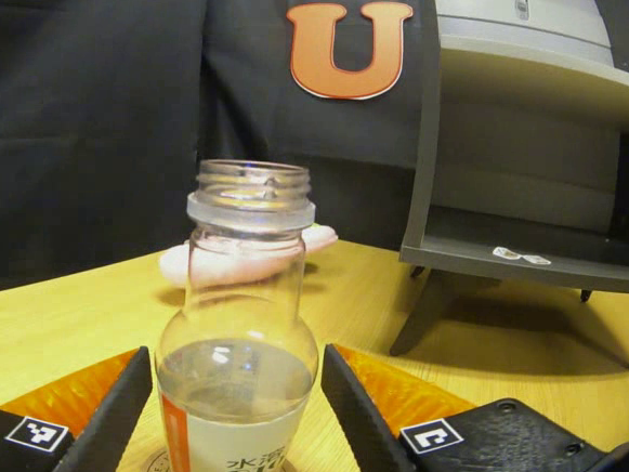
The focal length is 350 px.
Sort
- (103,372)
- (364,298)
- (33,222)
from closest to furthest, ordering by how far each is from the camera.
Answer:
(103,372), (364,298), (33,222)

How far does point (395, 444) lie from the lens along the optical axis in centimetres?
8.1

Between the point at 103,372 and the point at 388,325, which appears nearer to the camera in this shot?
the point at 103,372

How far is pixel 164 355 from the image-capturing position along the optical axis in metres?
0.110

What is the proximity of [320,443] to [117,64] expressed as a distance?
854mm

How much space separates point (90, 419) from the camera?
0.252 ft

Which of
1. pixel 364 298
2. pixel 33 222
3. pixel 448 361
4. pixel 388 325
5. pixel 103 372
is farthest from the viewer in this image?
pixel 33 222

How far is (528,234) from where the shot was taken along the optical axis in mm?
374

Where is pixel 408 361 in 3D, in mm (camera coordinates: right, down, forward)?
(106, 153, 344)

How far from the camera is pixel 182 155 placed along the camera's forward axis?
31.92 inches

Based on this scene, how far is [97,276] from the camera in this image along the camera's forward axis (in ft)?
1.279

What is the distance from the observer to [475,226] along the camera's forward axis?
0.389 m

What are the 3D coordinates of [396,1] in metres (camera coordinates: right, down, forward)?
(0.221, -0.584, 0.600)

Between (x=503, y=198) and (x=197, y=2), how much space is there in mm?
893

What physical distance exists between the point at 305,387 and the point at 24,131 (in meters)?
0.757

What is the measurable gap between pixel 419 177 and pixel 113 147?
2.244ft

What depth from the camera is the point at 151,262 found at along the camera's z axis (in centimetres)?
46.8

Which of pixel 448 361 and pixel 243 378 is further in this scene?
pixel 448 361

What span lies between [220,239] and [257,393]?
6.1 centimetres

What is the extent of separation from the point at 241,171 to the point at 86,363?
270mm

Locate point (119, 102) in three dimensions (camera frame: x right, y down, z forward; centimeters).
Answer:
(-43.5, -34.3, 63.8)

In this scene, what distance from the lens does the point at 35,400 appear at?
7.5 cm
